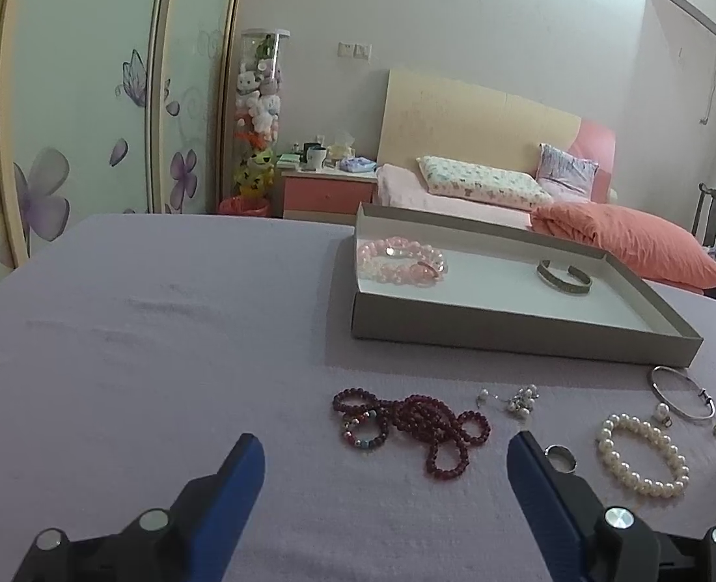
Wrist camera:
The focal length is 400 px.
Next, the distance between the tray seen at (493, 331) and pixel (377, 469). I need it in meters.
approximately 0.134 meters
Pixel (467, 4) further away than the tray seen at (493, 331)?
yes
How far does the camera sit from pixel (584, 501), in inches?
approximately 2.7 inches
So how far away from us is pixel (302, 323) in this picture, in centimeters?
approximately 28.0 centimeters
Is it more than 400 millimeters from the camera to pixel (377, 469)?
no
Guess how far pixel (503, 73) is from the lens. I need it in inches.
approximately 77.5 inches
